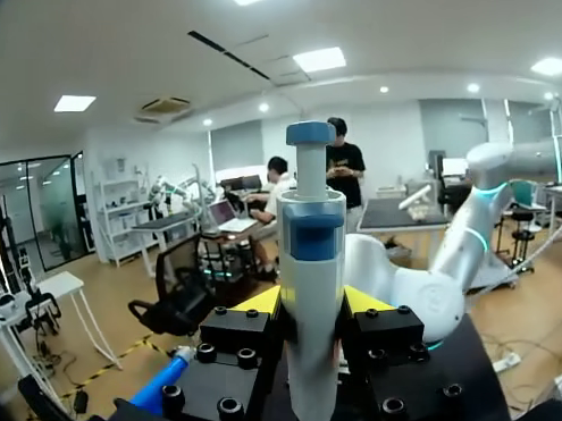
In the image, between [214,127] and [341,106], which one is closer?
[341,106]

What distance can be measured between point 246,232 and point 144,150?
12.167 feet

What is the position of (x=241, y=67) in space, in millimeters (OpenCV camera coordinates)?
(-567, -1836, 2709)

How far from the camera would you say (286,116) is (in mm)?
5420

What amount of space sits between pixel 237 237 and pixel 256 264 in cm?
94.0

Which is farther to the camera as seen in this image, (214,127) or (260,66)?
(214,127)

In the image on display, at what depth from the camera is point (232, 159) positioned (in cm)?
614.3

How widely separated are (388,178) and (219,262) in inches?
154.98

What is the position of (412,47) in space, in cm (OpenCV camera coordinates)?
(156.7, -202.3, 213.2)

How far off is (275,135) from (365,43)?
359.5cm

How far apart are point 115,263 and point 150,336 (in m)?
2.627

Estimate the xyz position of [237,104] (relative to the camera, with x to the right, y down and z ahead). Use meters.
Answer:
(-0.837, -1.927, 4.107)

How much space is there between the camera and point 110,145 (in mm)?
3626

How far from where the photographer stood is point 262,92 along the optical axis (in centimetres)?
372.3

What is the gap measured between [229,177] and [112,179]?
10.371ft

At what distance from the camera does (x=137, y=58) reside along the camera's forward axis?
1.817 metres

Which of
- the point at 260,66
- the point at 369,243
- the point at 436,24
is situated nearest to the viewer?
the point at 369,243

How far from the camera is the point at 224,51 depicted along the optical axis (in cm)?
218.3

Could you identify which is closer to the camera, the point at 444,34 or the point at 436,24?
the point at 436,24

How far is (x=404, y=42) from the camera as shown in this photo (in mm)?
2054

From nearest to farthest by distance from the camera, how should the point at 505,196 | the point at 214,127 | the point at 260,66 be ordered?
the point at 505,196
the point at 260,66
the point at 214,127

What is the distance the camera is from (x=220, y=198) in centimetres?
322.9

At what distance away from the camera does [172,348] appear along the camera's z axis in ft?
5.222
